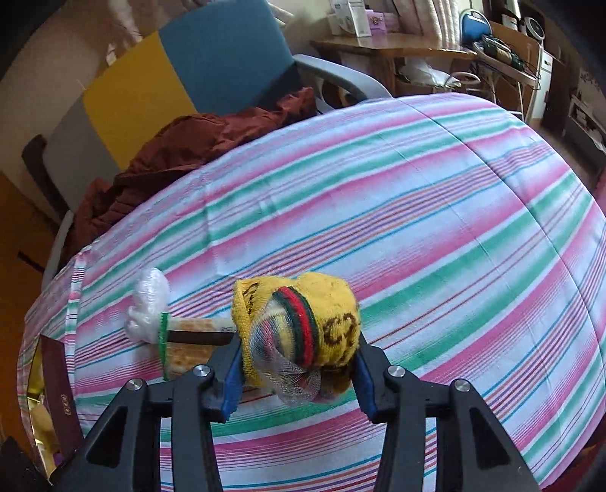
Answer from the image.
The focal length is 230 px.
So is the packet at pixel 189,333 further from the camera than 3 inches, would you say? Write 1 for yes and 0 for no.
1
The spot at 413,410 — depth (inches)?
approximately 2.2 inches
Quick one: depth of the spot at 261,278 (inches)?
approximately 4.7 inches
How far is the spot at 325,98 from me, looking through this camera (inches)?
approximately 37.4 inches
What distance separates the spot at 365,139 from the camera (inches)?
approximately 9.7 inches
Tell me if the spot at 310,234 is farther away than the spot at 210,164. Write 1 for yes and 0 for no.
0
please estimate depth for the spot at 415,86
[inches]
approximately 21.3 inches
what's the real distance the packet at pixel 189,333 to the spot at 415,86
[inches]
approximately 35.7 inches
